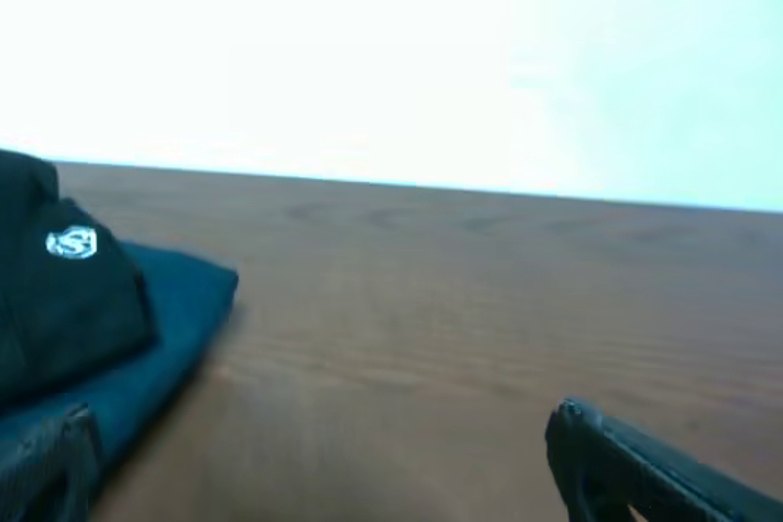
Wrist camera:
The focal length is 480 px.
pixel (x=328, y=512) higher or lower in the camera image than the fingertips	lower
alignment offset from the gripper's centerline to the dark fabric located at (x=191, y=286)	left by 85 millimeters, down by 76 millimeters
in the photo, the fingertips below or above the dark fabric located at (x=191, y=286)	below
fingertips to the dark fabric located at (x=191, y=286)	224 millimeters
